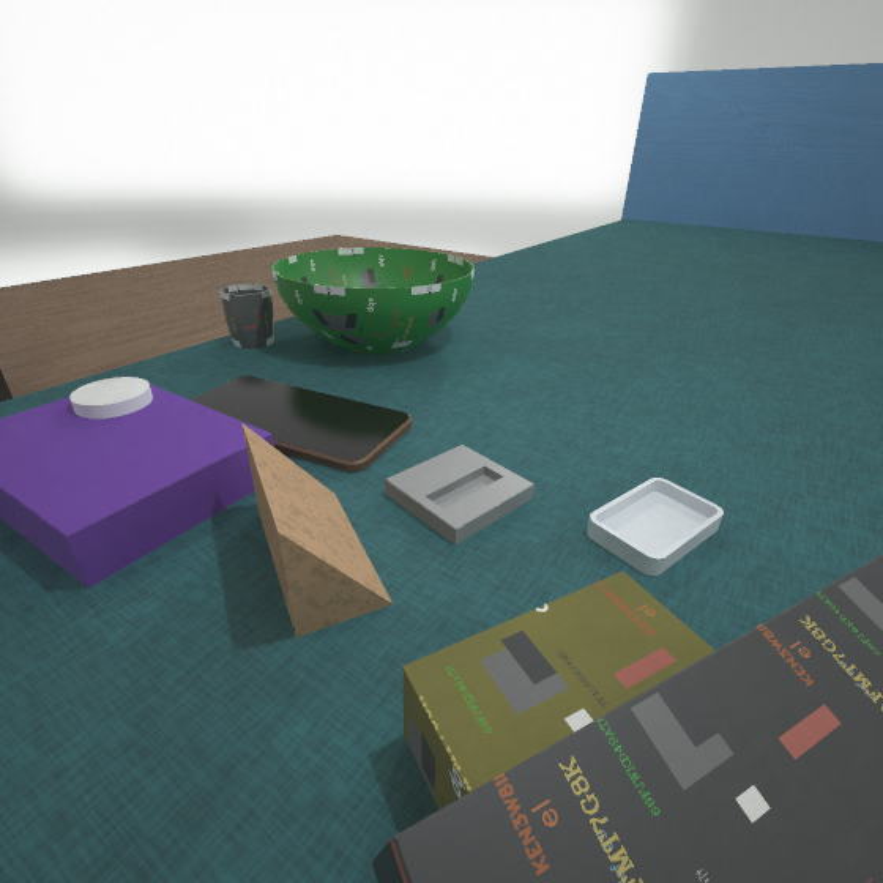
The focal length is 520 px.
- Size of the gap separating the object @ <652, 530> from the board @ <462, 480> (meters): 0.037
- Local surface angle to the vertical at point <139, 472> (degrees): 90
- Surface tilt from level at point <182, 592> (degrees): 0
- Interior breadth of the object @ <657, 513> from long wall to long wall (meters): 0.037
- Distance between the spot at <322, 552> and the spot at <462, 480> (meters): 0.113
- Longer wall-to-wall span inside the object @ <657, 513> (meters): 0.061
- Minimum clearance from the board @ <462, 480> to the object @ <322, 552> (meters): 0.026
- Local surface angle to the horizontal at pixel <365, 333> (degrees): 50
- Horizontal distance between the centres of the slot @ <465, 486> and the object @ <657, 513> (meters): 0.102
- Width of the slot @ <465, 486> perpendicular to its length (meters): 0.015
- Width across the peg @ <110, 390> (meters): 0.043
